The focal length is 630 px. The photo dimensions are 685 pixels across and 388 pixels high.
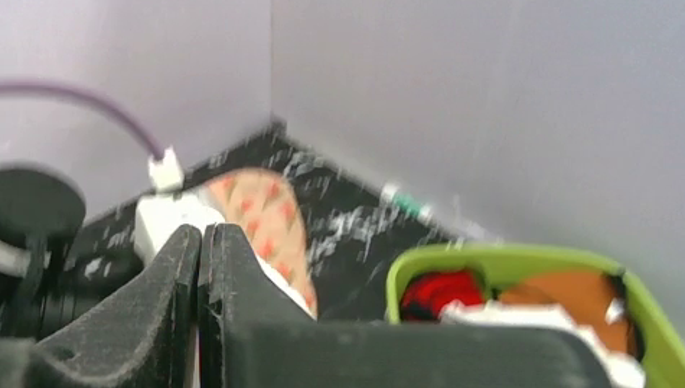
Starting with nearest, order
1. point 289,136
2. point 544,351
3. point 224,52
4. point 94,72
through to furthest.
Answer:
point 544,351
point 94,72
point 224,52
point 289,136

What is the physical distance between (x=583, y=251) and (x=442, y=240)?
0.171 metres

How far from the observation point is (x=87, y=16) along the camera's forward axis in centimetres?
73.2

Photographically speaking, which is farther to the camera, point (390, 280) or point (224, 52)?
point (224, 52)

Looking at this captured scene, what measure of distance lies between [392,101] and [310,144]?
0.609 ft

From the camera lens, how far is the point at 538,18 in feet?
2.356

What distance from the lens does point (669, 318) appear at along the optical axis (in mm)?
770

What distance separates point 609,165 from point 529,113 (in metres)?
0.102

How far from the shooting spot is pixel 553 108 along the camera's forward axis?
0.755 metres

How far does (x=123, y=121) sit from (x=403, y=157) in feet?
1.329

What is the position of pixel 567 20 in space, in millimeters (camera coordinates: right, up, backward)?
(234, 185, -700)

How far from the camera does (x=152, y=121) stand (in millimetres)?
897

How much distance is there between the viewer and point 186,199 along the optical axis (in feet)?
1.227

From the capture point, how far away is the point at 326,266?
823 mm

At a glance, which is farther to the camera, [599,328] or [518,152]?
[518,152]

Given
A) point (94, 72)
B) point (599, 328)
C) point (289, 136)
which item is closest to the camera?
point (599, 328)

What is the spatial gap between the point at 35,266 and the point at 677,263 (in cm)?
66.9

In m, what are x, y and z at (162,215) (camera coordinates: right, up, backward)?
(-0.107, -0.013, -0.360)

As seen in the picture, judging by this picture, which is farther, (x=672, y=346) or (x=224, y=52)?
(x=224, y=52)

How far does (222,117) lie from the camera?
1008 millimetres

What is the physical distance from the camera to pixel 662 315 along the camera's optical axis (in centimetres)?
70.4

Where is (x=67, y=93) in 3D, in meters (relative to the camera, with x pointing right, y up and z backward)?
(-0.348, 0.127, -0.741)

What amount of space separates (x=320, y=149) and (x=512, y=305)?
1.341ft
